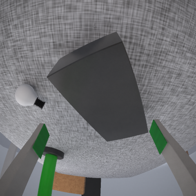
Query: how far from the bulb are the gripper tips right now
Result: 0.102 m
